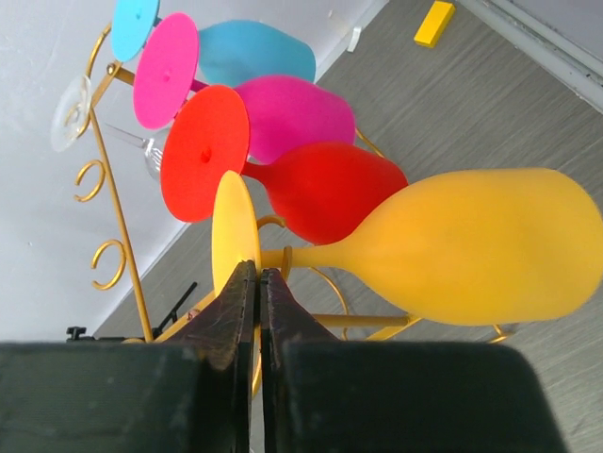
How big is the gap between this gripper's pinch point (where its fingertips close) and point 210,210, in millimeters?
70

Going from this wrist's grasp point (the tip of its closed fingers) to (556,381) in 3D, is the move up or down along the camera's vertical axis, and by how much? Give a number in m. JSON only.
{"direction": "down", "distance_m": 0.124}

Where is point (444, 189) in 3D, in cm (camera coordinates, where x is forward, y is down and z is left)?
(19.1, -1.7, -6.4)

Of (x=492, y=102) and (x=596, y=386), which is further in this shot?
(x=492, y=102)

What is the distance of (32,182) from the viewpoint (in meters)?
0.567

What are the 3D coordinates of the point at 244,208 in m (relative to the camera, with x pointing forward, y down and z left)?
(0.153, -0.007, 0.022)

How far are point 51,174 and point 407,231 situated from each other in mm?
574

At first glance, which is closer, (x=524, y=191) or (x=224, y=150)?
(x=524, y=191)

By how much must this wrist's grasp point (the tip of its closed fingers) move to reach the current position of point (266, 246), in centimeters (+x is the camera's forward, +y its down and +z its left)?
(48.5, 1.4, 4.1)

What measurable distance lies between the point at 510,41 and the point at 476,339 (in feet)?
1.056

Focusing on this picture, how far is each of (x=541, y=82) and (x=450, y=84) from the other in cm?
9.3

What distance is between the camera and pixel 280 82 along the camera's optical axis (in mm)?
316

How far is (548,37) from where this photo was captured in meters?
0.436

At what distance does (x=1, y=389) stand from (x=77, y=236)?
0.758m

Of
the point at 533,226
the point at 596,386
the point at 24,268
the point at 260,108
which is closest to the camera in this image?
the point at 533,226

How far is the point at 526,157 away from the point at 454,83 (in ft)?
0.405

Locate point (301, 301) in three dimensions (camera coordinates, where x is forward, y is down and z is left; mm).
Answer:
(577, 106, 1)

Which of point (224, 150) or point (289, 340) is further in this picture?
point (224, 150)

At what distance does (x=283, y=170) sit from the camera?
0.269 meters

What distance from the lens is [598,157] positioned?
398mm

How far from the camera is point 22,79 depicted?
0.454 meters

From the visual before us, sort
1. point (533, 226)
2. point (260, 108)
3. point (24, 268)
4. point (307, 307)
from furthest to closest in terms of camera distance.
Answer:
point (24, 268) → point (307, 307) → point (260, 108) → point (533, 226)

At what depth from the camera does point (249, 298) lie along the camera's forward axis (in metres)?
0.107

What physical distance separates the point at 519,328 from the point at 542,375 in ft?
0.144

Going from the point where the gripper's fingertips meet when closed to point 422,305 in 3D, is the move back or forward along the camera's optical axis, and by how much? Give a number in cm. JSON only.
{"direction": "forward", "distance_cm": 3.6}

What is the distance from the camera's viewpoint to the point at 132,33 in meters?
0.295

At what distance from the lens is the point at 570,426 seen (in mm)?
377
